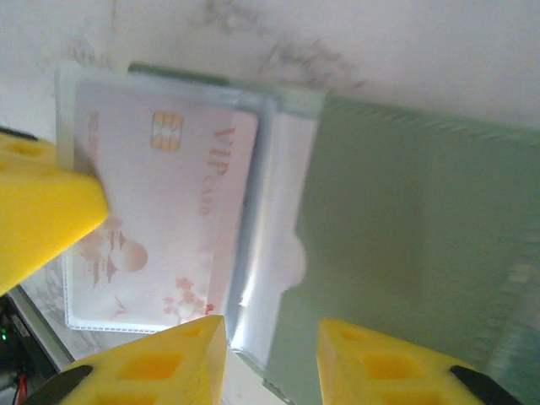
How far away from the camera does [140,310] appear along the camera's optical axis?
122mm

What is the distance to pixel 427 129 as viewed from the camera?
2.97 inches

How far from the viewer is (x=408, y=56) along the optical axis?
8.2cm

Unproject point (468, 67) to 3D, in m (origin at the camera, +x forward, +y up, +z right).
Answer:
(0.075, 0.031, 0.045)

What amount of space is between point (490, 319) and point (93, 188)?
0.11 metres

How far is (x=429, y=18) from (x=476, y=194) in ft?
0.14

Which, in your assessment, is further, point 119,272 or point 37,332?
point 37,332

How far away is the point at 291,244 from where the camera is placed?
103 mm

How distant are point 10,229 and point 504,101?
124mm

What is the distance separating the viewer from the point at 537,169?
65 millimetres

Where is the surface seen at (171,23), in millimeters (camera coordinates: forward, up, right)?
(136, 75, -41)

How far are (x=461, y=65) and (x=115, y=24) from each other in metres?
0.16

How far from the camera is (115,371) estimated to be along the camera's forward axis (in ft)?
0.20

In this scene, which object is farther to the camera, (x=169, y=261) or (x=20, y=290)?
(x=20, y=290)

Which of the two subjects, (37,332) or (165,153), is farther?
(37,332)

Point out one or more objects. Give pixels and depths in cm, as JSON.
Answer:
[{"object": "pale red credit card", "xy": [160, 211], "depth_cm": 11.1}]

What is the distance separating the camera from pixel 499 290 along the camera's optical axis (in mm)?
71

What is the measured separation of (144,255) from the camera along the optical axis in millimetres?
115
